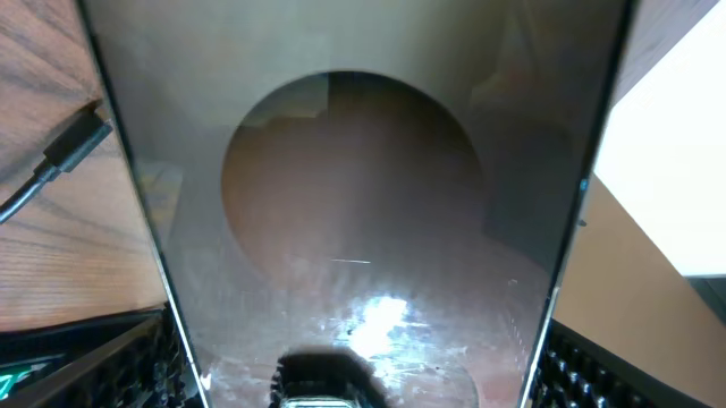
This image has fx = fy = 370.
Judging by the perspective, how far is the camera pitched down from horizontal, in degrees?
16

